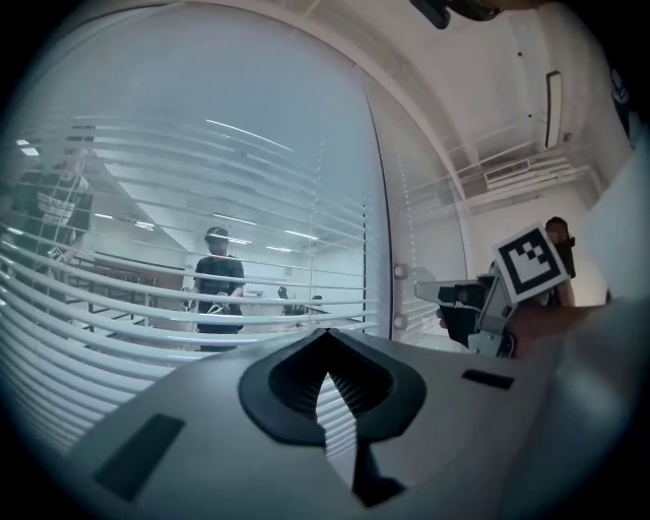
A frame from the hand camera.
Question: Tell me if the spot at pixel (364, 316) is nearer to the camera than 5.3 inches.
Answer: Nope.

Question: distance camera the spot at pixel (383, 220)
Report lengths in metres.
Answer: 0.288

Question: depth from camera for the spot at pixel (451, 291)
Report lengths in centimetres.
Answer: 15.4

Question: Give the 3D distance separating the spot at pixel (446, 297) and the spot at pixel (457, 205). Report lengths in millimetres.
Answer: 1269

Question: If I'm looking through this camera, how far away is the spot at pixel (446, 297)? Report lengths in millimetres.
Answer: 159

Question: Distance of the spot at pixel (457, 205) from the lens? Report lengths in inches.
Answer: 37.4

